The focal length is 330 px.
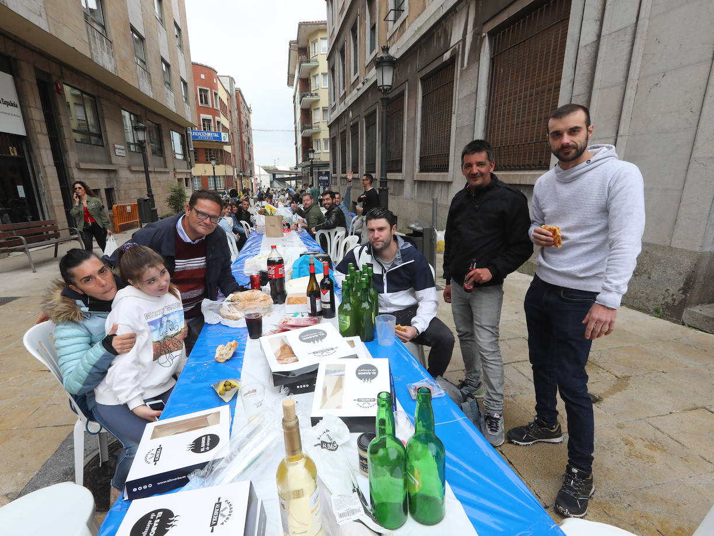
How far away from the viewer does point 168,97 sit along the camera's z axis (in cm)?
1731

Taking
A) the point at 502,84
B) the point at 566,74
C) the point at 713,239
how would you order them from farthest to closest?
the point at 502,84
the point at 566,74
the point at 713,239

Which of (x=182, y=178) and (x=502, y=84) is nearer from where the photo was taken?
(x=502, y=84)

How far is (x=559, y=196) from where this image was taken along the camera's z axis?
6.93ft

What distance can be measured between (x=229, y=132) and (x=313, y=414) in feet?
179

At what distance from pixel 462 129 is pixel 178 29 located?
21.8 metres

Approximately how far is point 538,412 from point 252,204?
24002 mm

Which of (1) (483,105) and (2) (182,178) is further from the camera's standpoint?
(2) (182,178)

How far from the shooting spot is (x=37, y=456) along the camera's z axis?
2.42 meters

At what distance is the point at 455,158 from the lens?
8008 millimetres

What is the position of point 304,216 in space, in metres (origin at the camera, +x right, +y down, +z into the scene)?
(-1.30, -1.28, 8.06)

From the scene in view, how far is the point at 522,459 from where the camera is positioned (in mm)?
2367

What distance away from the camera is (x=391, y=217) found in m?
2.71

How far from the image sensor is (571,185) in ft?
6.72

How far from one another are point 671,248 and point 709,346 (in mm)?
1142

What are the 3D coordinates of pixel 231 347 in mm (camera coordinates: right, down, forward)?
(-766, 481, 1969)

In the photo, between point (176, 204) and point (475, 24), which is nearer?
point (475, 24)

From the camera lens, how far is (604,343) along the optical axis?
12.4ft

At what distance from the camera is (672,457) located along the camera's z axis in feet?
7.56

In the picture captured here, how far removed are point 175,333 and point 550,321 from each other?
2.50 meters

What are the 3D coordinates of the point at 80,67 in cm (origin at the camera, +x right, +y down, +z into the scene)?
(-926, -673, 1074)

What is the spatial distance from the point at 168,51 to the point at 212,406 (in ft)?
75.8

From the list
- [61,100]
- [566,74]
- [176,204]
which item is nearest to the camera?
[566,74]
